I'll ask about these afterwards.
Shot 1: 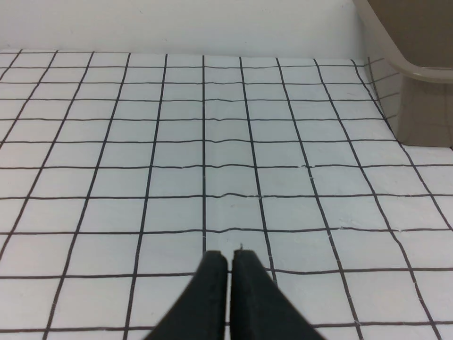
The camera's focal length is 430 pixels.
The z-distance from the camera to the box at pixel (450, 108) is 37 centimeters.
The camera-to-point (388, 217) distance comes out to 33 centimeters.
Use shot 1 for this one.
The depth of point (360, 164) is 38 centimeters.
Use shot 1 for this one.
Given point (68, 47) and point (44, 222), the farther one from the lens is point (68, 47).
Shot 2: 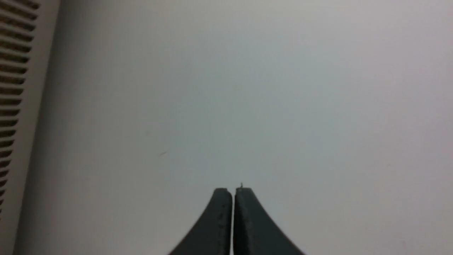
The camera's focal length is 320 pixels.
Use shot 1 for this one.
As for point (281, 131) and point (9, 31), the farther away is point (9, 31).
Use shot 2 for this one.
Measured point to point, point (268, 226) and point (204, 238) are 2 centimeters apart.
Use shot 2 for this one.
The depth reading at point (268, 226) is 9 centimeters.
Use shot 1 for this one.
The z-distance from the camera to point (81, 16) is 50 centimeters.
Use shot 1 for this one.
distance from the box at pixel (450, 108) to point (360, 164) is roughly 9 centimeters
